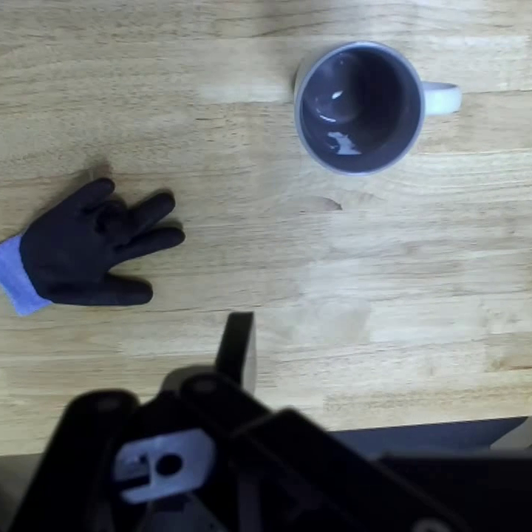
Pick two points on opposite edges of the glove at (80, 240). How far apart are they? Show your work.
True size: about 11.1 cm
Endpoints: (57, 204), (123, 305)
Size in pixels = sqrt((123 - 57)^2 + (305 - 204)^2) = 121 px
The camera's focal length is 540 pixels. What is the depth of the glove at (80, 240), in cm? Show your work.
Distance = focal length * true size / size in pixels = 540 * 11.1 / 121 = 49.5 cm
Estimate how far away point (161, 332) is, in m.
0.558
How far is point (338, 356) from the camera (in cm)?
58.7
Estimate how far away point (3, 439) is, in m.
0.607
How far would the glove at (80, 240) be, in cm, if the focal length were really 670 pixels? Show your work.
Distance = focal length * true size / size in pixels = 670 * 11.1 / 121 = 61.5 cm
